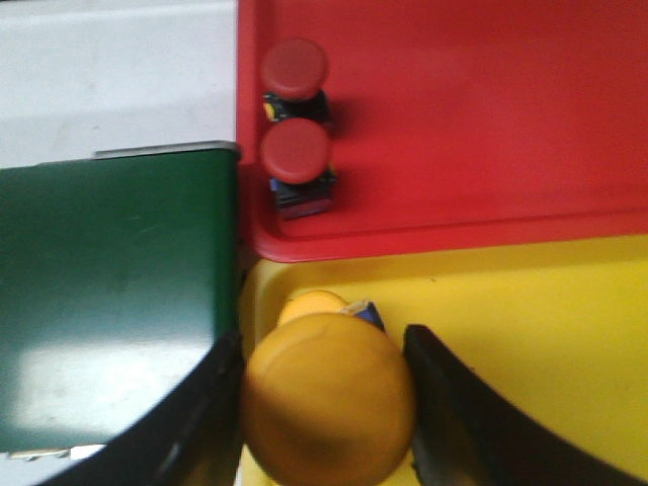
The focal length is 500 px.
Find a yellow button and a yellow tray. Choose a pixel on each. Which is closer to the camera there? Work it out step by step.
Yellow button: pixel (326, 410), depth ≈ 9.5 cm
Yellow tray: pixel (527, 315), depth ≈ 31.3 cm
Comparison: 9.5 < 31.3
Answer: yellow button
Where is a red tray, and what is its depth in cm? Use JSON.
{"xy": [486, 112], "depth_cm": 35.3}
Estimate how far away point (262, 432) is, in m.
0.095
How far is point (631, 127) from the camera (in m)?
0.346
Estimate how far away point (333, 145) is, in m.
0.349
